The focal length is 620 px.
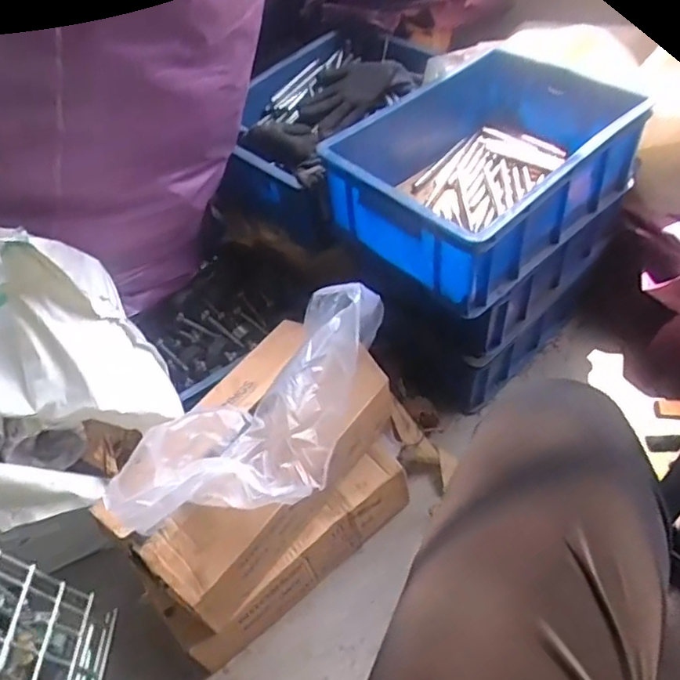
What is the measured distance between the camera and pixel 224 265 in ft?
3.73

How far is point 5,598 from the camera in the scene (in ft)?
2.23

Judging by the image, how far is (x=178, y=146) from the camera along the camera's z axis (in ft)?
2.66

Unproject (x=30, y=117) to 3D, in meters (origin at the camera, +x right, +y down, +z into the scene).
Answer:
(-0.365, -0.263, 0.727)

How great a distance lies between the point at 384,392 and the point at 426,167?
39.0 cm

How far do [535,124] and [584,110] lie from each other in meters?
0.11

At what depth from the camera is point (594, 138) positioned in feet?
2.79

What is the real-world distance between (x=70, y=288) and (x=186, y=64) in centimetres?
29.8

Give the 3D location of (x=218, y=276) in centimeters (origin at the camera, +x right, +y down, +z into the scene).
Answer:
(-22.5, -11.7, 114.4)

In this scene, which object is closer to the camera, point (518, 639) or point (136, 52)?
point (518, 639)

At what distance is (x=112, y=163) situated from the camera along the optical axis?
0.79m

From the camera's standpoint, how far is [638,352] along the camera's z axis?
109.9 centimetres

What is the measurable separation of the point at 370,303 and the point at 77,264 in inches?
14.81

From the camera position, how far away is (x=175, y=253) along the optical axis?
993mm

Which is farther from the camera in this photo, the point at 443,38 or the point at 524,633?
the point at 443,38

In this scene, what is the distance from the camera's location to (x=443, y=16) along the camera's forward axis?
118.0 cm

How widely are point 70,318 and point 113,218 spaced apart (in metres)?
0.20

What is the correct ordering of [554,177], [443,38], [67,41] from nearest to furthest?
[67,41] < [554,177] < [443,38]

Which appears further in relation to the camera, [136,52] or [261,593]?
[261,593]

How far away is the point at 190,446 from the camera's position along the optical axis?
0.69m

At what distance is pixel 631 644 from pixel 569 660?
51 millimetres

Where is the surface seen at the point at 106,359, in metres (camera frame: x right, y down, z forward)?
(-0.288, 0.024, 0.759)

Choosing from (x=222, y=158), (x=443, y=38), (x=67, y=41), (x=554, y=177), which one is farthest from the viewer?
(x=443, y=38)
